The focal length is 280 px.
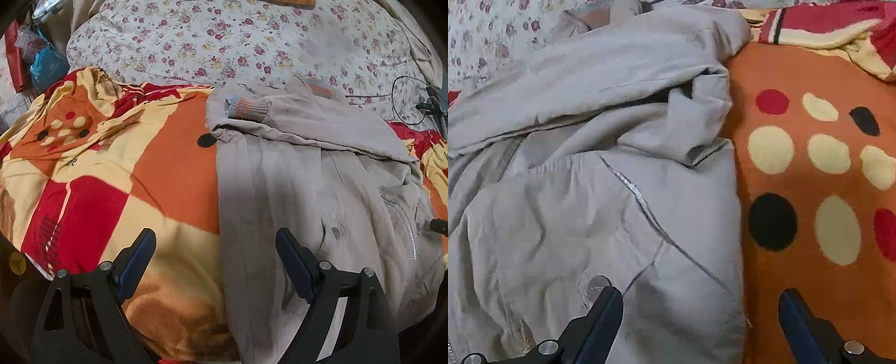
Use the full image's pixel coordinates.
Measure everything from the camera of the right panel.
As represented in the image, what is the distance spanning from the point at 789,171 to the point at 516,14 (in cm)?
54.2

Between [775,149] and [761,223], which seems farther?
[775,149]

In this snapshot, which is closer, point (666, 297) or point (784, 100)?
point (666, 297)

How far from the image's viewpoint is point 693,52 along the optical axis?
19.9cm

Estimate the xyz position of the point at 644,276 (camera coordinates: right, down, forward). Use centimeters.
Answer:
(-1.4, 4.6, 13.1)

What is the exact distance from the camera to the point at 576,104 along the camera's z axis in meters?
0.199

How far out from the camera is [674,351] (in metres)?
0.110

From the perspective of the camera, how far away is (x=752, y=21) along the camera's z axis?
32.6 centimetres

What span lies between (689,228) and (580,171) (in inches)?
3.17

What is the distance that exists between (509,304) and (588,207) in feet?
0.263

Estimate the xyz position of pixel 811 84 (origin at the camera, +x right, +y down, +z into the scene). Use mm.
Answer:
(121, -91, 218)

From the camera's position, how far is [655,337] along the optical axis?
0.114 m

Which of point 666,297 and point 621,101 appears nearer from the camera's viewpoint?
point 666,297

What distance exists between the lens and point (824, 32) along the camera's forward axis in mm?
254

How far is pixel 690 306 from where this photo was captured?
11.7 cm

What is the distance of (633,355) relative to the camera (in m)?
0.111
